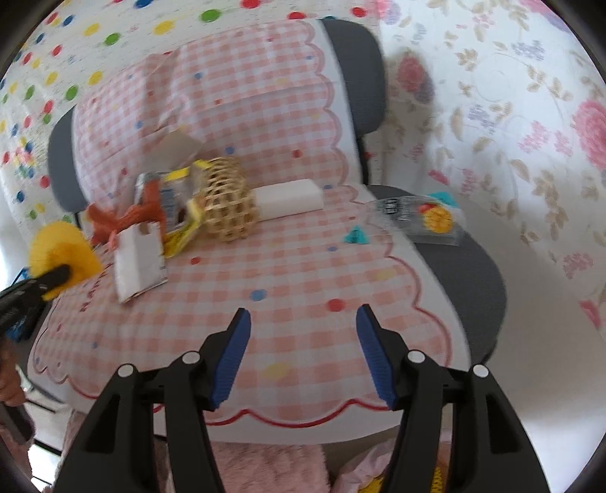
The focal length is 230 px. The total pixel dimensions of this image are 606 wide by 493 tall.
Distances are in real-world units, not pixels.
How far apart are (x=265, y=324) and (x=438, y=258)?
186mm

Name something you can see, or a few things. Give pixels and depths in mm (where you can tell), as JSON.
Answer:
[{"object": "white block", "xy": [289, 197], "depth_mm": 329}, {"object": "small teal scrap", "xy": [355, 234], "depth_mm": 268}, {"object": "clear fruit wrapper", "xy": [420, 218]}, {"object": "chair", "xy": [488, 281], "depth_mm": 185}, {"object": "checked cloth", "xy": [303, 288], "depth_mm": 220}, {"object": "wicker ball", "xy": [227, 208], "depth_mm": 255}]

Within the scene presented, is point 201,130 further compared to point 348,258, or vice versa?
point 201,130

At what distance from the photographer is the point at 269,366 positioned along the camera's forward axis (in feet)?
0.527

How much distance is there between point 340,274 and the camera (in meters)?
0.228

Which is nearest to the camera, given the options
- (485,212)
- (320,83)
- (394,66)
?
(320,83)

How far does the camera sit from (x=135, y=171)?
1.102 feet

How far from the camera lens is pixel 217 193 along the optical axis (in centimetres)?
26.4

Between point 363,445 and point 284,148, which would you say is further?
point 284,148

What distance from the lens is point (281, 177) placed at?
403mm

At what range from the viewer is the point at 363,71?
308mm

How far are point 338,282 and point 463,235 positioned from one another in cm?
16.9

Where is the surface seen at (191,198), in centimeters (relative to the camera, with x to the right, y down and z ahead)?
(-13.9, -7.2, 26.6)

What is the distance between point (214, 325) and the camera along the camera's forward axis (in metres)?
0.190

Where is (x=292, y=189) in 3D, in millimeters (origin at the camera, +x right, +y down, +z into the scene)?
(-14, -101, 346)

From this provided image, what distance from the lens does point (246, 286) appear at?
227 millimetres

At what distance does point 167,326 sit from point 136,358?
0.156 ft

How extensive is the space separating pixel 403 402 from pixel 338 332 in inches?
4.65
